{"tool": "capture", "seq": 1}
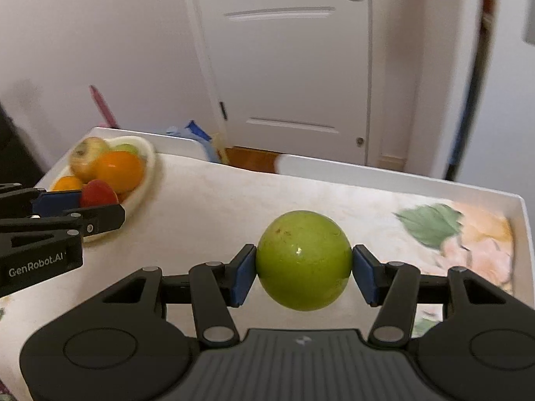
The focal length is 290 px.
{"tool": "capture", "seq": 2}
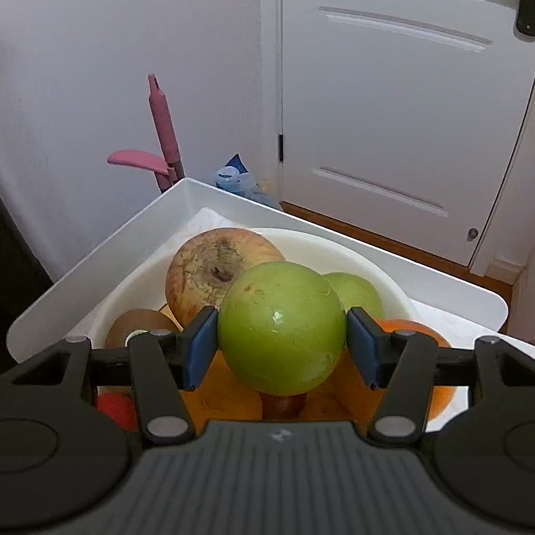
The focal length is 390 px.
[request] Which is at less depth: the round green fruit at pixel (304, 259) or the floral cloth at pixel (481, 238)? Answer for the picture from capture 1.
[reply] the round green fruit
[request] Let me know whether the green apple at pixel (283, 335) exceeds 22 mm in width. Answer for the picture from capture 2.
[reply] yes
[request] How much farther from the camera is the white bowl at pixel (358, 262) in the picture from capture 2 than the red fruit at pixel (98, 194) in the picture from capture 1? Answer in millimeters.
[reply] 80 mm
